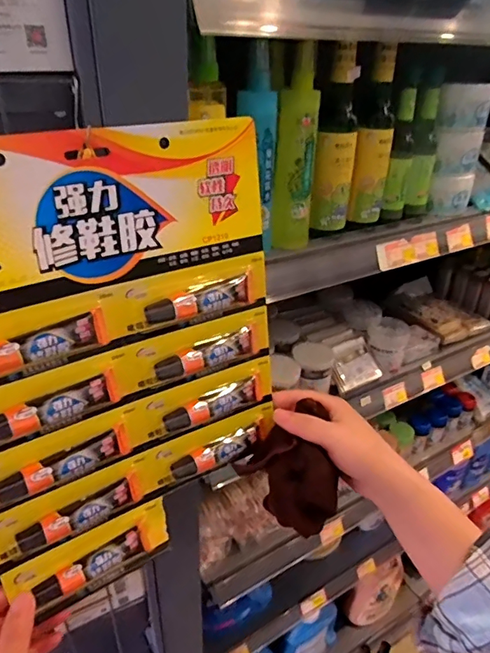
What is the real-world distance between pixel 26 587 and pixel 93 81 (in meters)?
0.36

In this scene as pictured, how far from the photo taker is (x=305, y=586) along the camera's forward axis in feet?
3.57

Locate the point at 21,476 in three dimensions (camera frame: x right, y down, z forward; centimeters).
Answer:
(-15.7, 10.5, 33.4)

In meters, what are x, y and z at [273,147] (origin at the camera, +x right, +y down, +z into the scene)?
(0.030, -0.185, 0.494)

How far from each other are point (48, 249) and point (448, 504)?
14.56 inches

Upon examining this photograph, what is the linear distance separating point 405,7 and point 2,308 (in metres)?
0.48

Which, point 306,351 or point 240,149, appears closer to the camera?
point 240,149

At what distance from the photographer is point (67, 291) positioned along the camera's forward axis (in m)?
0.32

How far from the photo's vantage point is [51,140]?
29.2 cm

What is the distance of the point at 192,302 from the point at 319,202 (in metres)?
0.28

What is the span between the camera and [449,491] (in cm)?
132.8

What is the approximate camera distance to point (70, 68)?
11.35 inches

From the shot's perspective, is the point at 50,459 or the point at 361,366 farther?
the point at 361,366

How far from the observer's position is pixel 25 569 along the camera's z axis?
14.57 inches

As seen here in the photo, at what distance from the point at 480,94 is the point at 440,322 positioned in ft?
1.47

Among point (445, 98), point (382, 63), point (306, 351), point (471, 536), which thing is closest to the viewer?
point (471, 536)

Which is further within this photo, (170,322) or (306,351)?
(306,351)

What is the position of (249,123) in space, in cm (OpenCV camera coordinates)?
(0.4, -15.2, 35.6)

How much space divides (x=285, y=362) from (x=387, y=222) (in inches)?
9.69

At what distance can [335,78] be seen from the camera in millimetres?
517

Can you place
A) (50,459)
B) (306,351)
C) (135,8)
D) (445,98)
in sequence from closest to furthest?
1. (135,8)
2. (50,459)
3. (445,98)
4. (306,351)

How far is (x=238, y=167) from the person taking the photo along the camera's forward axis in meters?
0.36

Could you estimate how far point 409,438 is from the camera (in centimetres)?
102.3
